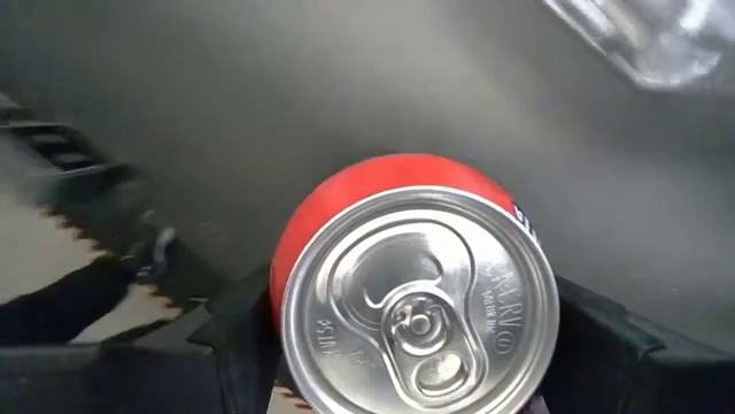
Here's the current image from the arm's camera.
| lens-to-red can @ (416, 301) distance | 81 millimeters. |
| the spot at pixel (411, 152) depth | 227 millimeters. |
| the spot at pixel (454, 380) depth (from camera) | 83 millimeters. |
| farther from viewpoint the spot at pixel (342, 75) vs the spot at pixel (590, 378) | The spot at pixel (342, 75). |
| the spot at pixel (372, 268) or the spot at pixel (471, 159) nearer camera | The spot at pixel (372, 268). |
| the red can @ (416, 301) to the spot at pixel (411, 152) dist | 157 millimeters. |
